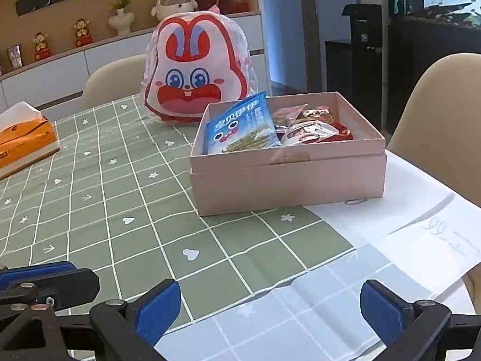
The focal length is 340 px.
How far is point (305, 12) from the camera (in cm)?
294.0
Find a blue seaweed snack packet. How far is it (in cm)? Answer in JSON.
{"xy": [246, 126], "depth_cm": 38.5}
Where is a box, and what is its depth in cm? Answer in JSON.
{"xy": [322, 172], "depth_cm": 33.9}
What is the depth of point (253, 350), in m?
0.216
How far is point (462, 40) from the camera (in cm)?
159.7
